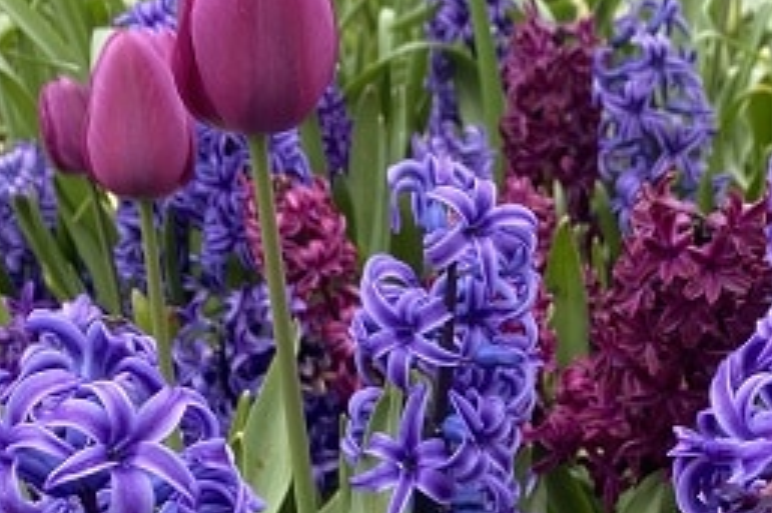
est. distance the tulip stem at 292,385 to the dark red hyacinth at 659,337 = 12 cm
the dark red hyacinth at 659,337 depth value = 62 cm
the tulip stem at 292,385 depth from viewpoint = 54 cm
